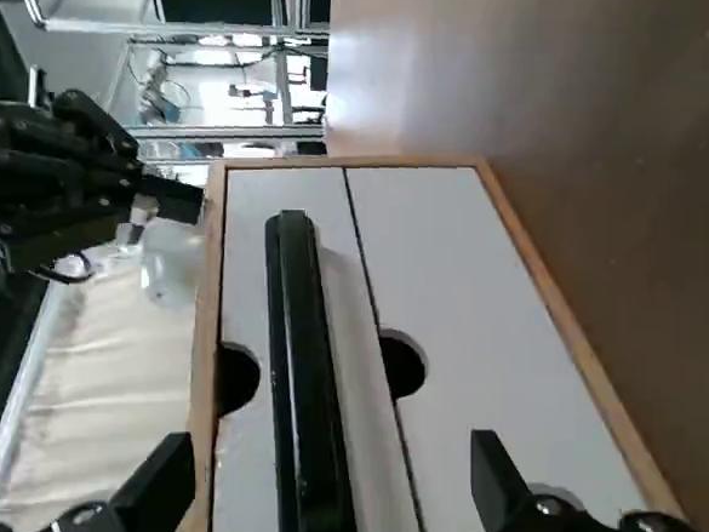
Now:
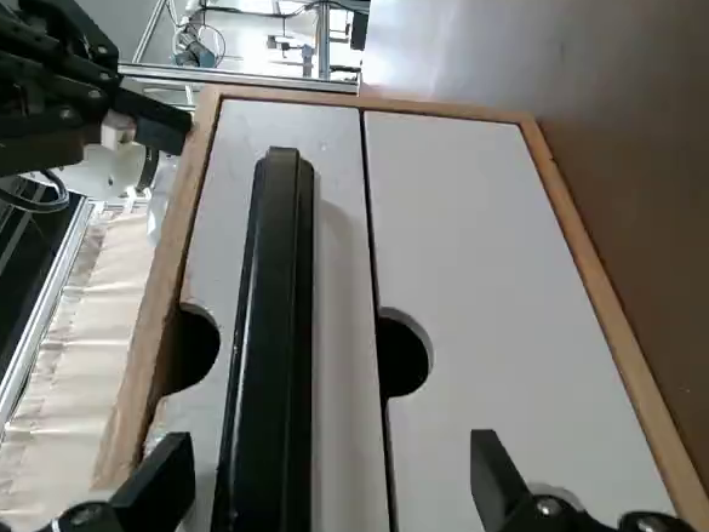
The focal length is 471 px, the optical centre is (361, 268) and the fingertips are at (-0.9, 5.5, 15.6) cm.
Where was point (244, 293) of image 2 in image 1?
[277, 329]
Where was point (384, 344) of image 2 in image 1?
[388, 358]
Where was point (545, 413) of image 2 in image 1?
[521, 402]
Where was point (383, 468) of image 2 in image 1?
[402, 457]
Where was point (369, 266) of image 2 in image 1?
[368, 296]
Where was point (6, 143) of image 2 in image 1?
[61, 232]
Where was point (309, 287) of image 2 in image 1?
[325, 319]
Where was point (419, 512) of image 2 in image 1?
[434, 486]
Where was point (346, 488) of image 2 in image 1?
[375, 473]
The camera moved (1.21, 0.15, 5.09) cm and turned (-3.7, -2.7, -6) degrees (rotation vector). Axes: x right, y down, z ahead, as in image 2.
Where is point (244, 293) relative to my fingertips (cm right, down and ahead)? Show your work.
In image 1: (277, 329)
Lens distortion: small
Without the rotation = (277, 329) rotated by (3.7, 2.7, 6) degrees = (296, 290)
Parallax in x = 296 - 244 = 52 px
Pixels from centre = 296 - 361 = -65 px
Depth = (focal length × move right - pixels from centre × move ahead) / parallax = (471 × 1.21 - (-65) × 5.09) / 52 = (569.91 - (-330.85)) / 52 = 900.76 / 52 = 17.3 cm
Right of the camera = (x - centre x) × depth / focal length = (244 - 361) × 17.3 / 471 = -4.3 cm
Down from the camera = (y - centre y) × depth / focal length = (293 - 268) × 17.3 / 471 = 0.9 cm
Offset = (right, down, depth) - fingertips = (-4.3, 0.9, 17.3) - (-0.9, 5.5, 15.6) = (-3.4, -4.6, 1.7) cm
Between the fingers? no
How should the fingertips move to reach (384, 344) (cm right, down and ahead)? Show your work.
In image 1: (388, 358)
Lens distortion: small
Without the rotation = (388, 358) rotated by (3.7, 2.7, 6) degrees = (402, 331)
Parallax in x = 402 - 384 = 18 px
Pixels from centre = 402 - 361 = 41 px
Depth = (focal length × move right - pixels from centre × move ahead) / parallax = (471 × 1.21 - 41 × 5.09) / 18 = (569.91 - 208.69) / 18 = 361.22 / 18 = 20.1 cm
Right of the camera = (x - centre x) × depth / focal length = (384 - 361) × 20.1 / 471 = 1.0 cm
Down from the camera = (y - centre y) × depth / focal length = (344 - 268) × 20.1 / 471 = 3.2 cm
Offset = (right, down, depth) - fingertips = (1.0, 3.2, 20.1) - (-0.9, 5.5, 15.6) = (1.9, -2.3, 4.5) cm
Between the fingers? no
